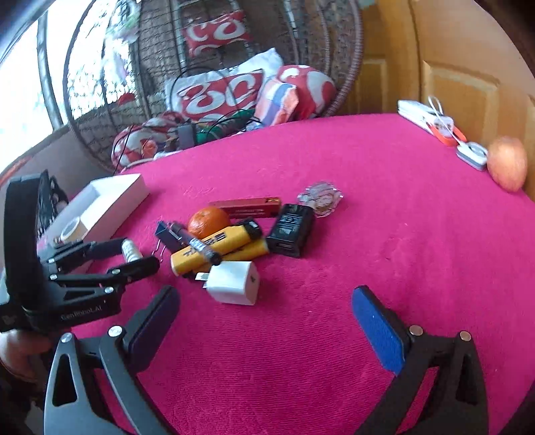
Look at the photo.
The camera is 13.6 centimeters above the table.
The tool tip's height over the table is 2.2 centimeters.
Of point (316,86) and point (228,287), point (316,86) is higher.
